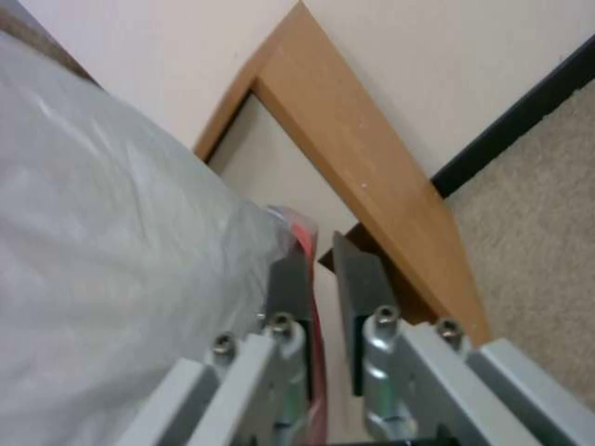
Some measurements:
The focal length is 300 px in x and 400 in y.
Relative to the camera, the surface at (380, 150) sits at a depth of 0.465 m.
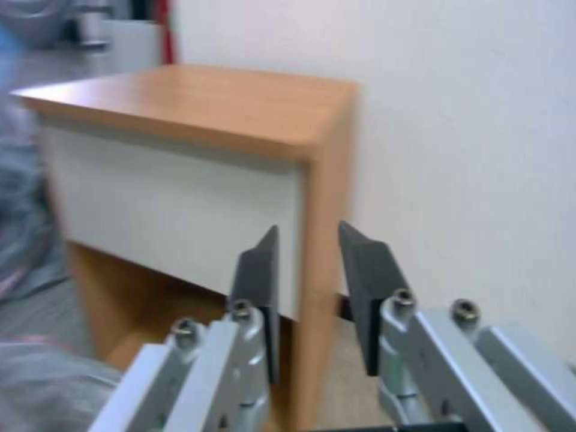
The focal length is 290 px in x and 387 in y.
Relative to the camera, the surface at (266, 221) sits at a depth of 0.318 m.
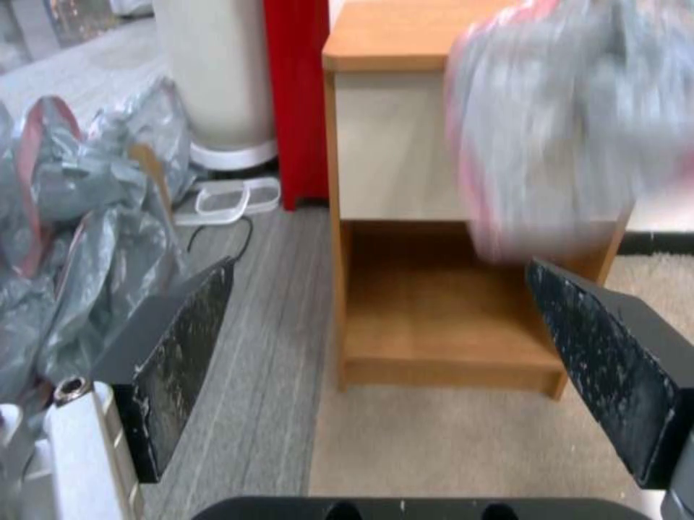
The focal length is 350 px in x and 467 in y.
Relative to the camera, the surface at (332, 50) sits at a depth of 0.387 m.
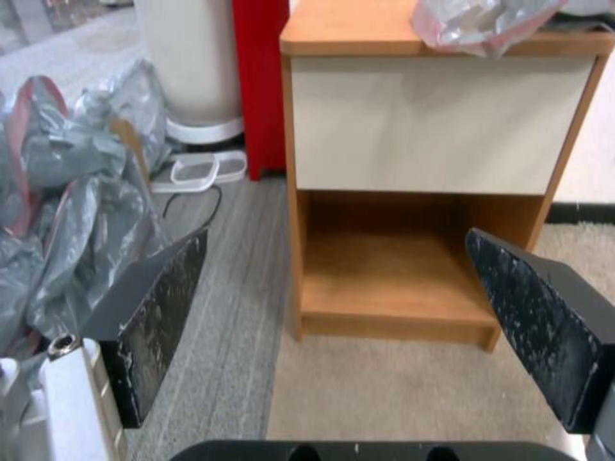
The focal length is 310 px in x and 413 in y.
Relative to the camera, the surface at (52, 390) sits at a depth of 0.063 m.
